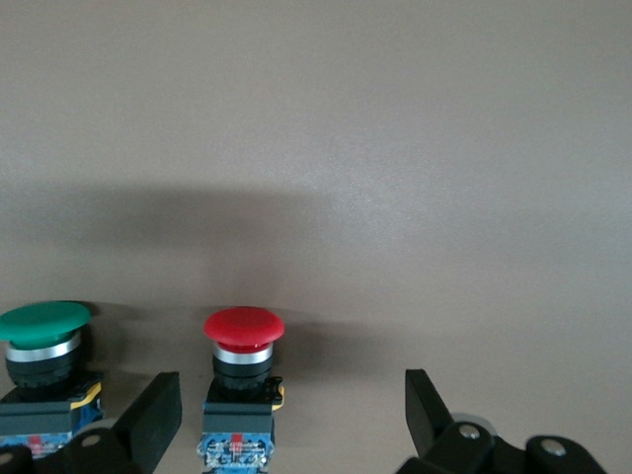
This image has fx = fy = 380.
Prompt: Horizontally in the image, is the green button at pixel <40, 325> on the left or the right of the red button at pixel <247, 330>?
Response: left

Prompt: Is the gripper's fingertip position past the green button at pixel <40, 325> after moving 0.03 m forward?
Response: yes

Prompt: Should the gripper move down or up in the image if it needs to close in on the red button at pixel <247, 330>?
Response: up

